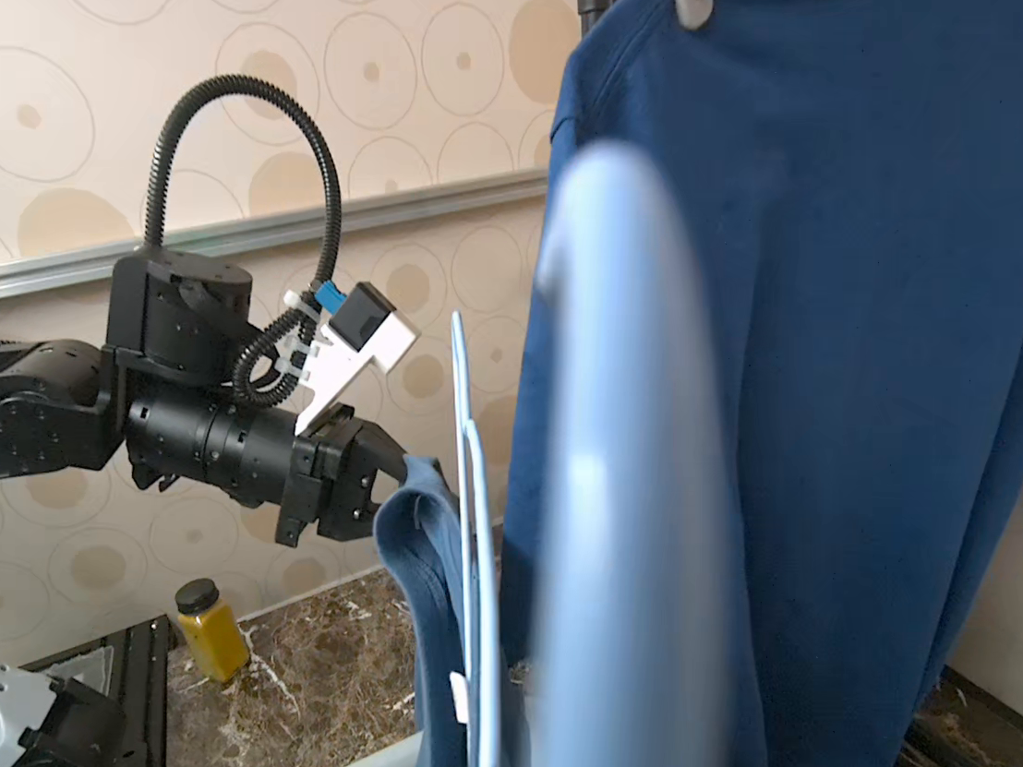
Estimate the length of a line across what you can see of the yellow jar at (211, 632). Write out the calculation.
Actual size ≈ 11.5 cm
Edges: (188, 582), (232, 677)
Size in the image = √((232 - 188)² + (677 - 582)²) = 105 px
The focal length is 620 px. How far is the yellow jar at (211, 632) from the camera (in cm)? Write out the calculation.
Depth = focal length × actual size / size in the image = 620 × 11.5 / 105 = 67.9 cm
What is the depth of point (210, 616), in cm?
67.1
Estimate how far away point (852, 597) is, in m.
0.384
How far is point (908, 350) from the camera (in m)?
0.323
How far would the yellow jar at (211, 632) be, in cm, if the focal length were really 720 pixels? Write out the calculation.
Depth = focal length × actual size / size in the image = 720 × 11.5 / 105 = 78.9 cm
